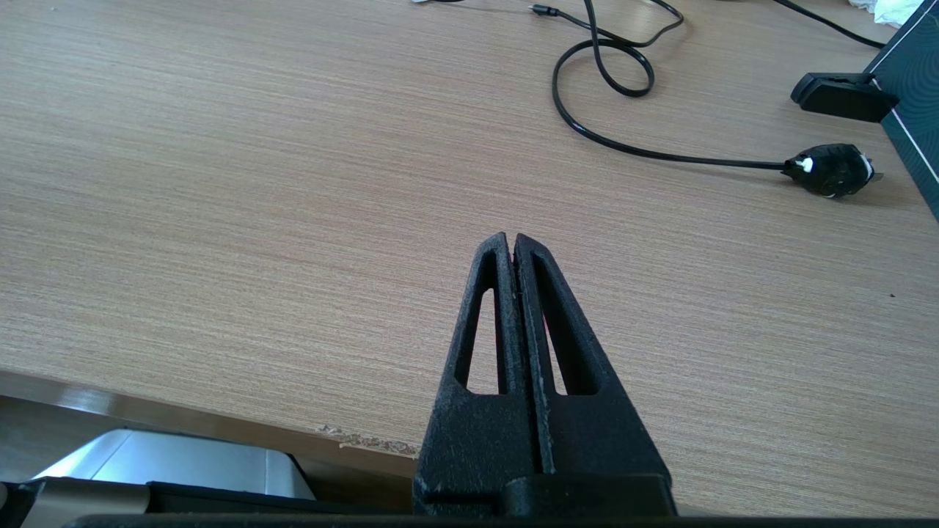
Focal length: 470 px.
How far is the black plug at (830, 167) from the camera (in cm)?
29.8
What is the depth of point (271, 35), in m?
0.35
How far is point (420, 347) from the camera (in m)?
0.21
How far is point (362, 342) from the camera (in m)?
0.21
